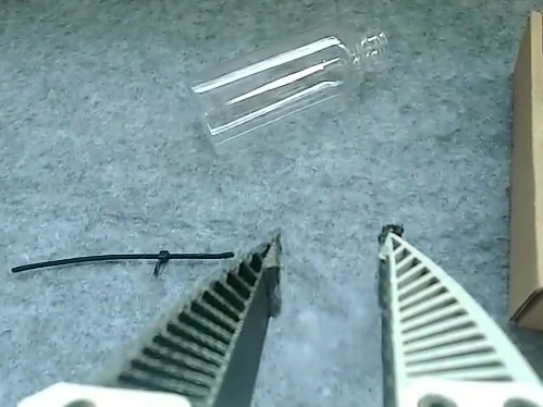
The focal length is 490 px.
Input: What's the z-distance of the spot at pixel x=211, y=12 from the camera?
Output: about 330 millimetres
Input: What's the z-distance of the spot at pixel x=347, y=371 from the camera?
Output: about 203 millimetres
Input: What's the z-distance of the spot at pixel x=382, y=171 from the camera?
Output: about 248 millimetres
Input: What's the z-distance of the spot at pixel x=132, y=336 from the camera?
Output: about 225 millimetres
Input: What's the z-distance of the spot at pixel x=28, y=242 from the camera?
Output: about 257 millimetres
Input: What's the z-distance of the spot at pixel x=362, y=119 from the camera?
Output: about 267 millimetres
